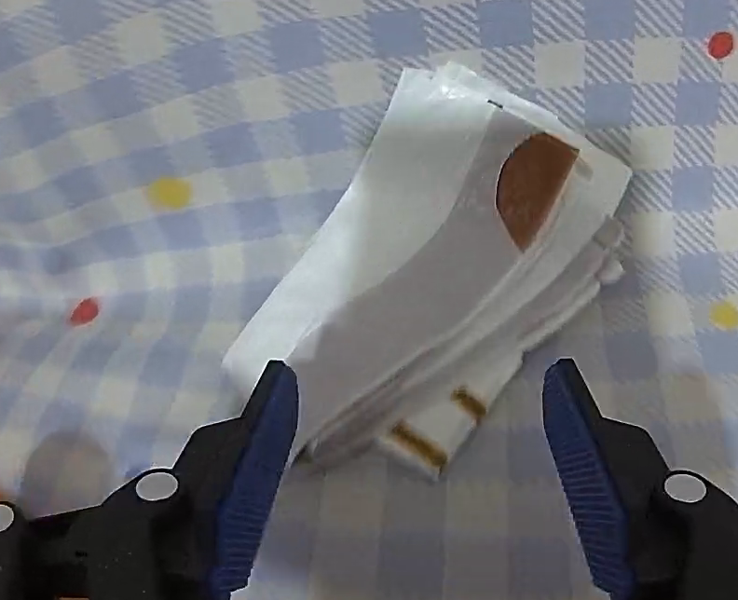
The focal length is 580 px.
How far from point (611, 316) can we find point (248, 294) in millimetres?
124

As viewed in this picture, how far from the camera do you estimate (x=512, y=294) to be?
162mm

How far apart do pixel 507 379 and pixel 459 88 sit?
8.3 centimetres

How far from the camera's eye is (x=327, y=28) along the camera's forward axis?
0.149 m

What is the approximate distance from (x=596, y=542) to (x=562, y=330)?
91 millimetres

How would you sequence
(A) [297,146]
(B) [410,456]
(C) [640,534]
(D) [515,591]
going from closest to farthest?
(C) [640,534] → (D) [515,591] → (B) [410,456] → (A) [297,146]

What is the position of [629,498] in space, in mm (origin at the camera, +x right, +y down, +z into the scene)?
(38, 31, 77)

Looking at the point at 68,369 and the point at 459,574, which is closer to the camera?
the point at 459,574

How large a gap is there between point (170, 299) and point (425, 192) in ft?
0.350

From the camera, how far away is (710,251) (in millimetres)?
170

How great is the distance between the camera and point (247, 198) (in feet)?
0.645

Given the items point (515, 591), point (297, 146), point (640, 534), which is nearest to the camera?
point (640, 534)

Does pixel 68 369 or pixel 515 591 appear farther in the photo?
pixel 68 369

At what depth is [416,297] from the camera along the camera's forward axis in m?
0.168

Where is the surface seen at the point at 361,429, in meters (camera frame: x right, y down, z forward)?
(-0.002, 0.034, 0.148)

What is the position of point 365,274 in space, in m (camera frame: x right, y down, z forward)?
(-0.001, -0.008, 0.175)

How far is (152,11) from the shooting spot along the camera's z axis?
0.143 m

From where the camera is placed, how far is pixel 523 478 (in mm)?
138

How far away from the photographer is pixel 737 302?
0.159m

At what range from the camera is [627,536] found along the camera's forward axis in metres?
0.072

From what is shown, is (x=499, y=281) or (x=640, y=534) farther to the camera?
(x=499, y=281)

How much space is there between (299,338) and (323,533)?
0.185 ft

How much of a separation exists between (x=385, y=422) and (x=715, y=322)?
10.6 cm
